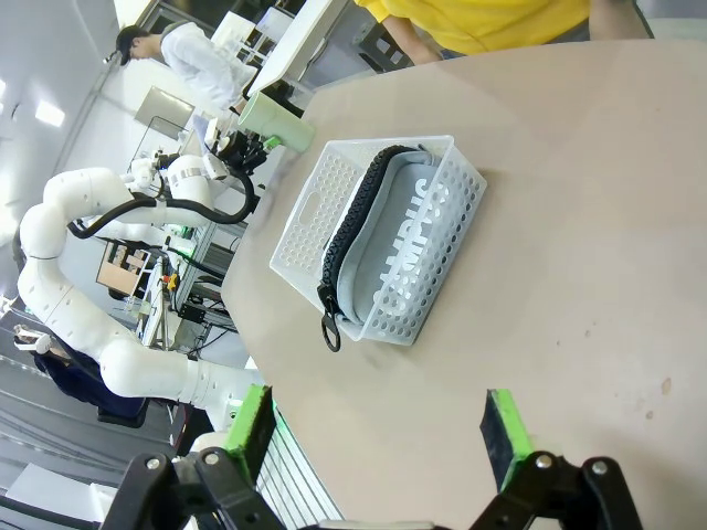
- Point x=136, y=71 or point x=608, y=274: which one is farther away from the camera?
- I'd go with point x=136, y=71.
- Is point x=158, y=80 nearer to the camera than point x=679, y=306, or the other way round?
- Point x=679, y=306 is closer.
- Distance from point x=183, y=369 to point x=608, y=274?
- About 32.0 inches, straight-line.
- Estimate the distance from the camera to point x=198, y=387.
- About 32.2 inches from the camera.
